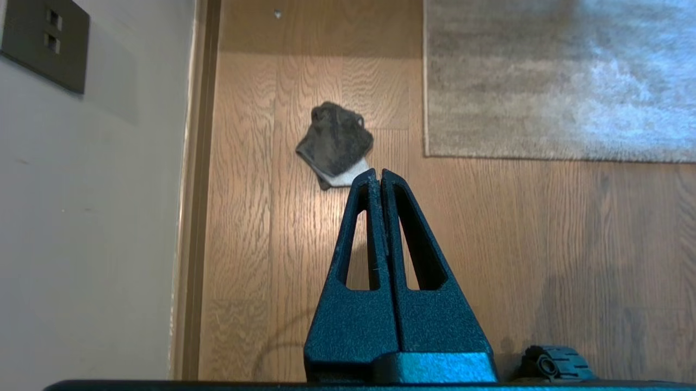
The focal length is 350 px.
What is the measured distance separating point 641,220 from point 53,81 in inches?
35.27

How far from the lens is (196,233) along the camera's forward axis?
0.613 m

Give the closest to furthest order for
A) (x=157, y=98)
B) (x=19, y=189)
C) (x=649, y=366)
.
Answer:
(x=19, y=189) → (x=157, y=98) → (x=649, y=366)

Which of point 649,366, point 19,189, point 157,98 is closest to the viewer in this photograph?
point 19,189

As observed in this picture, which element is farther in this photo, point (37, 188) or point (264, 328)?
point (264, 328)

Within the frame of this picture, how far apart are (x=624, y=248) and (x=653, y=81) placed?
12.94 inches

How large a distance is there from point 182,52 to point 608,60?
2.557 feet

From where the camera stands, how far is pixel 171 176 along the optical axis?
545mm

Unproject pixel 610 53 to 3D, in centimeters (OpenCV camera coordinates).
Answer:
(51.0, -29.0, 68.2)

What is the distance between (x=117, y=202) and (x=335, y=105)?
0.391 m

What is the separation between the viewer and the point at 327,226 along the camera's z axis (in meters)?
0.656

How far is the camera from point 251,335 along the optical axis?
0.636 metres

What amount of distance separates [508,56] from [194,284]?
71.4cm

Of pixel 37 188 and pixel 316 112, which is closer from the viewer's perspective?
pixel 37 188

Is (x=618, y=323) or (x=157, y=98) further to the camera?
(x=618, y=323)

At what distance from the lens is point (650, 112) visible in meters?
0.672

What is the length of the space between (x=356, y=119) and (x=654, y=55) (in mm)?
593

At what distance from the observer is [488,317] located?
25.25 inches

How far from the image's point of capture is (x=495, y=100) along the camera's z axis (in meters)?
0.670

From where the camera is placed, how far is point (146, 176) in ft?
1.555

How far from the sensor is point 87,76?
360mm

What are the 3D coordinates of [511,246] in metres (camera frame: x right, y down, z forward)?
(0.303, 0.082, 0.654)

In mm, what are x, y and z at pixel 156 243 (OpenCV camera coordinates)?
(-273, 58, 509)
